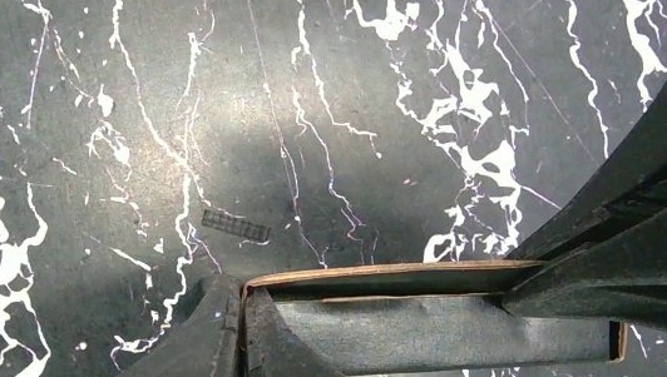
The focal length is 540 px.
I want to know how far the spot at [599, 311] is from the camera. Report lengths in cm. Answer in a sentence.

The spot at [599, 311] is at a depth of 16.3 cm.

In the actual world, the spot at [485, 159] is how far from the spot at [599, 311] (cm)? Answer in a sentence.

From the spot at [485, 159] to the spot at [599, 311] it is 11.8 cm.

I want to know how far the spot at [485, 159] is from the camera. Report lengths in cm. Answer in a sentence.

From the lens, the spot at [485, 159] is about 27.1 cm away.

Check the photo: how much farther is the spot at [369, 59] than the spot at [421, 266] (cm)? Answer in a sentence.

Relative to the spot at [421, 266], the spot at [369, 59] is further back by 9.6 cm.

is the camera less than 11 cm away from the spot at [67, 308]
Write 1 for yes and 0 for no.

0

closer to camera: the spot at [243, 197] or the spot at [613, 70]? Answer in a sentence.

Between the spot at [613, 70] and the spot at [243, 197], the nearer to the camera turns out to be the spot at [243, 197].

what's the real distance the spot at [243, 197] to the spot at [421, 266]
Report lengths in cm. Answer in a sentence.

The segment joining the spot at [243, 197] and the spot at [421, 266] has a length of 9.9 cm.

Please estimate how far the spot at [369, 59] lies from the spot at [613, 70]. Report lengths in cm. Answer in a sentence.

As the crow flies, the spot at [369, 59] to the spot at [613, 70] is 12.8 cm.

